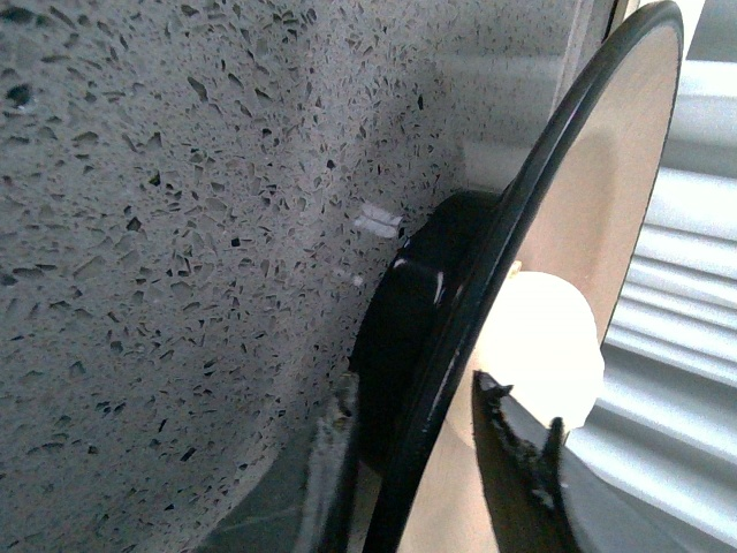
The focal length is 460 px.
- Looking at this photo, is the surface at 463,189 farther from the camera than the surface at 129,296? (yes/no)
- Yes.
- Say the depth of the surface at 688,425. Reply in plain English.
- About 20.5 in.
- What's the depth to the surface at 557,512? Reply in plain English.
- Roughly 2.6 in from the viewpoint.
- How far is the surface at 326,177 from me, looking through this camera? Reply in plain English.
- Roughly 4.1 in from the viewpoint.
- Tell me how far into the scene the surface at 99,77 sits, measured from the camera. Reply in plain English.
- Roughly 2.4 in.
